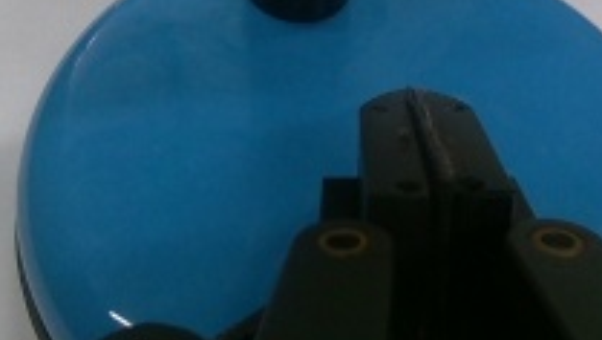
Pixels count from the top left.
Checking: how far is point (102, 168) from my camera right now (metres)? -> 0.115 m
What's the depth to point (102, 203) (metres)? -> 0.111 m
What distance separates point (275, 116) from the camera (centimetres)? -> 12.2 cm
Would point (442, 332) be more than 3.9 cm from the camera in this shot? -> yes
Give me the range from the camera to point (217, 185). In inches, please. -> 4.5 in
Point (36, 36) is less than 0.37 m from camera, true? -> yes
